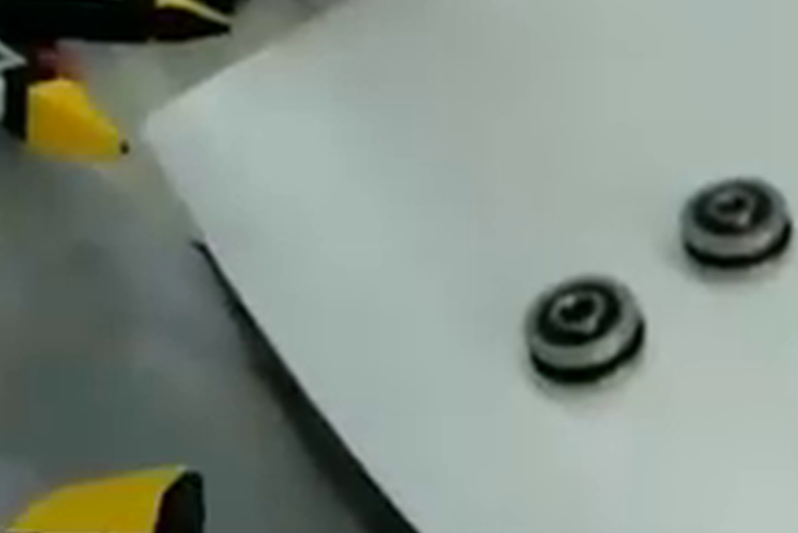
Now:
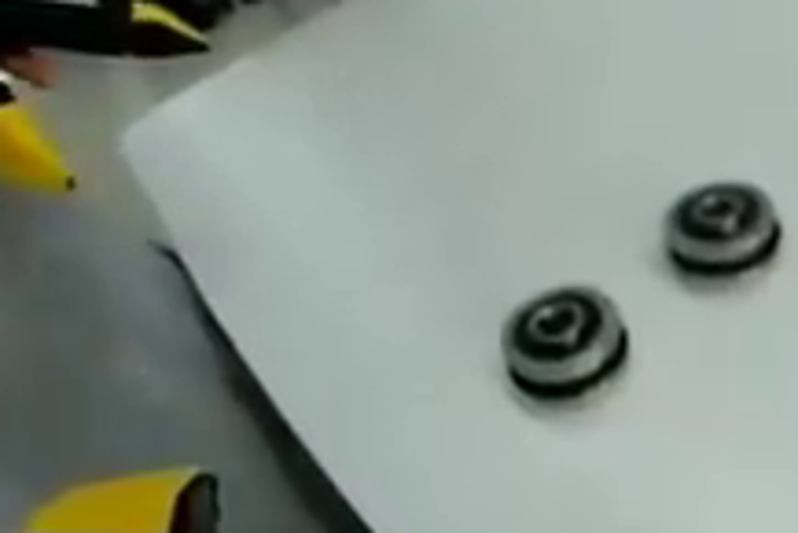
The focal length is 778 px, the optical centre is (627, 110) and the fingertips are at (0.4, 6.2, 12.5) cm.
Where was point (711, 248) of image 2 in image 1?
[725, 242]
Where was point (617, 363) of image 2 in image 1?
[635, 351]
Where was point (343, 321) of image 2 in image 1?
[369, 309]
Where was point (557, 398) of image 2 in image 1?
[576, 383]
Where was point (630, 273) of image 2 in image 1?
[647, 265]
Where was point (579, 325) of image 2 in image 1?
[598, 314]
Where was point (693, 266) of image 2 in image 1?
[707, 259]
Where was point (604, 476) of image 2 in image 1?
[623, 464]
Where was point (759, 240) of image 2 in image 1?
[771, 236]
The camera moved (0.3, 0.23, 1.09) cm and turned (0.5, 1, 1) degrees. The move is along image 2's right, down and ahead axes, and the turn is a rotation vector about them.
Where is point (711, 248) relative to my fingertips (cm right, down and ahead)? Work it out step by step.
In image 1: (725, 242)
Lens distortion: small
With the camera's turn undone = (725, 242) rotated by (-0.5, -1, -1) degrees = (714, 247)
Disparity in x = 714 - 711 = 3 px, too small to triangulate
Depth: about 27.4 cm
Right of the camera = (x - centre x) * depth / focal length = (711 - 627) * 27.4 / 778 = 3.0 cm
Down from the camera = (y - centre y) * depth / focal length = (248 - 110) * 27.4 / 778 = 4.9 cm
From the fingertips = (right, down, depth) - fingertips = (3.0, 4.9, 27.4) - (0.4, 6.2, 12.5) = (2.6, -1.3, 14.9) cm
If I closed now, would that point be between the fingertips? no
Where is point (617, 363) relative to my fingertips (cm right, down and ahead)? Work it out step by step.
In image 1: (635, 351)
Lens distortion: small
With the camera's turn undone = (635, 351) rotated by (-0.5, -1, -1) degrees = (626, 358)
Disparity in x = 626 - 617 = 9 px, too small to triangulate
Depth: about 25.1 cm
Right of the camera: about -0.3 cm
Down from the camera: about 8.5 cm
From the fingertips = (right, down, depth) - fingertips = (-0.3, 8.5, 25.1) - (0.4, 6.2, 12.5) = (-0.7, 2.3, 12.6) cm
If I closed now, would that point be between the fingertips? no
